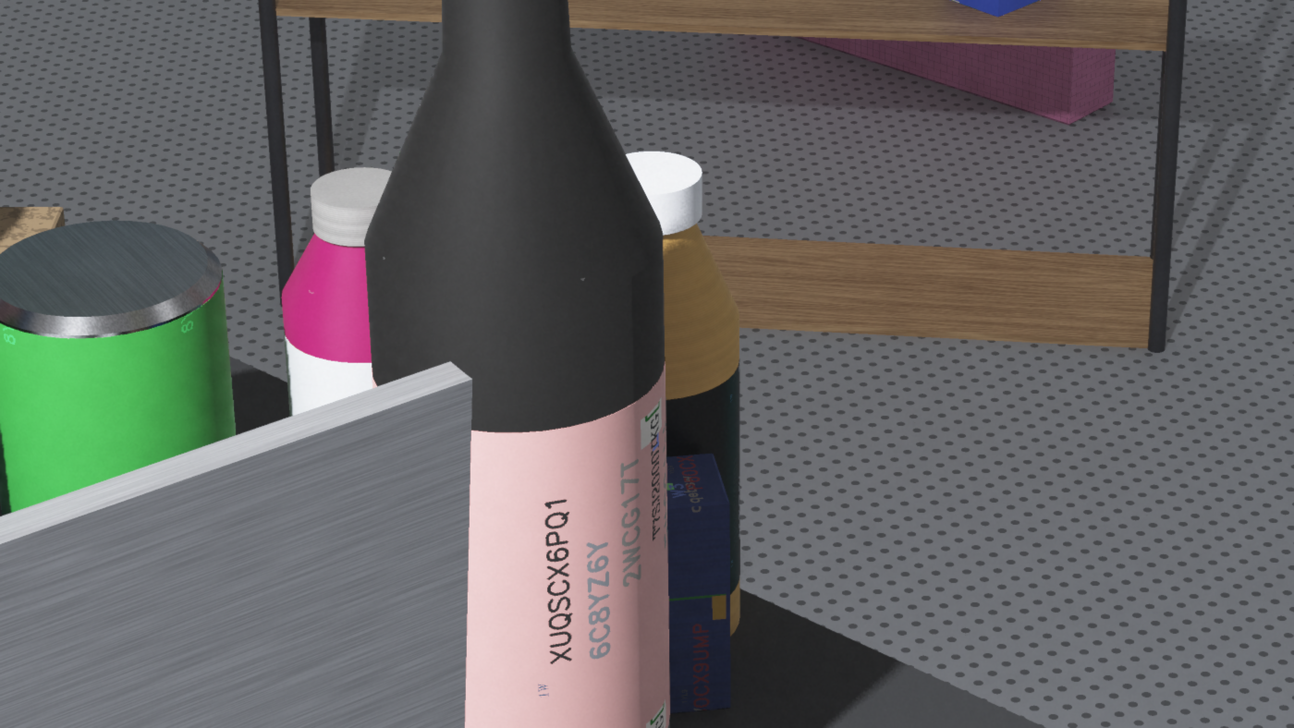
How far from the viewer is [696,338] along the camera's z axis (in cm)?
98.3

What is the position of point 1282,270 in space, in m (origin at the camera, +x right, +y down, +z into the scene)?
(0.599, -0.088, 3.201)

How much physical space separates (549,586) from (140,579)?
19.5 cm

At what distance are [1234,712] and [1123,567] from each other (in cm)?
21.8

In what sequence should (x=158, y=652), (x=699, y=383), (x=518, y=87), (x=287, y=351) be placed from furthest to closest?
(x=287, y=351) > (x=699, y=383) > (x=518, y=87) > (x=158, y=652)

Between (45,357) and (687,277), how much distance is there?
0.626 feet

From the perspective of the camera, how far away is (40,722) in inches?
27.26

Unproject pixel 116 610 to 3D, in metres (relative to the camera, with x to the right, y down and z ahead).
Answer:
(-0.108, 0.050, 0.691)

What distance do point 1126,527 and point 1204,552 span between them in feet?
0.232

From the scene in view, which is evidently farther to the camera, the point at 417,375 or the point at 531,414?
the point at 531,414

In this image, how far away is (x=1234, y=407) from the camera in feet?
9.726

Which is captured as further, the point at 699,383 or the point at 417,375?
the point at 699,383

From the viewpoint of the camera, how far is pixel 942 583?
2.714 metres

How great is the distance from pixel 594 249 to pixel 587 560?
85 mm

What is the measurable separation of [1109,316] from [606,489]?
228.7cm

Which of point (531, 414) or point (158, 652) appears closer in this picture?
point (158, 652)

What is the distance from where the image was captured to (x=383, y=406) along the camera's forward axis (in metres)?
0.710

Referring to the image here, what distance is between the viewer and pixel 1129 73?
11.888ft

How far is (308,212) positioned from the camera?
10.982 feet

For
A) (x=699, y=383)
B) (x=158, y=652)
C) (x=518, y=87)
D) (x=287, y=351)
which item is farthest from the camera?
(x=287, y=351)

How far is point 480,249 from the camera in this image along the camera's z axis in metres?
0.830

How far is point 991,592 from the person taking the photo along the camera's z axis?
2.700 m

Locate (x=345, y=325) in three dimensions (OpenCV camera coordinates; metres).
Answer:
(-0.093, -0.012, 1.048)
